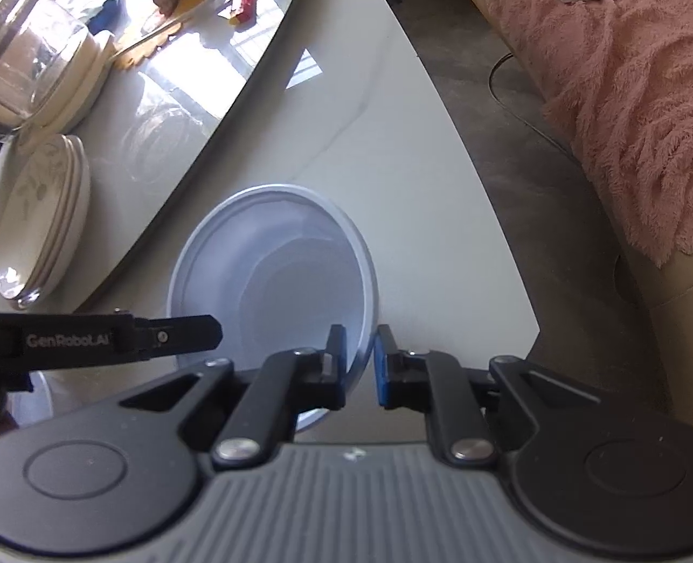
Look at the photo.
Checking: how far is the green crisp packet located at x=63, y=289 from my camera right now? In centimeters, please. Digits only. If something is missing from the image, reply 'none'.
none
